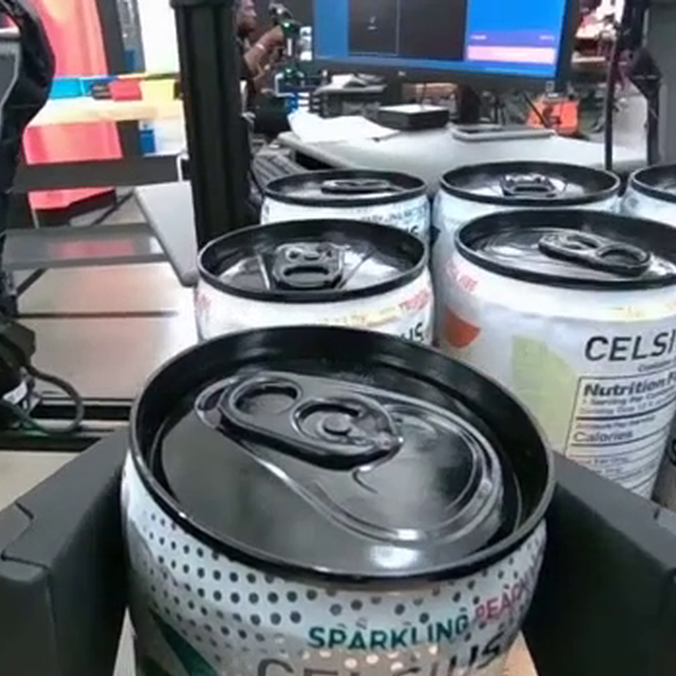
Q1. how much to nudge the hand left or right for the large can at (x=574, y=287)
Use centimeters.
A1. 5.2 to the right

Q2. Gripper vs the large can at (x=574, y=287) in the camera picture: move up or move down to point straight at it?
A2. up

Q3. How far ahead of your fingertips is the large can at (x=574, y=287), counting only the way the gripper faces? Use centimeters.
A3. 2.5

